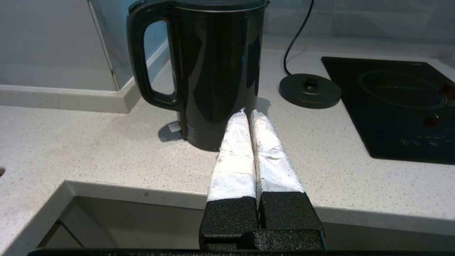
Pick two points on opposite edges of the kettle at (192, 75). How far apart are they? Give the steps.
Real span ≈ 16.1 cm
Opposite edges: (134, 75), (258, 75)
Apparent span = 258 - 134 = 124 px
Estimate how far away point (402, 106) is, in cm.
48.4
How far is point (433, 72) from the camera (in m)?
0.618
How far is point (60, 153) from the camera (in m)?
0.388
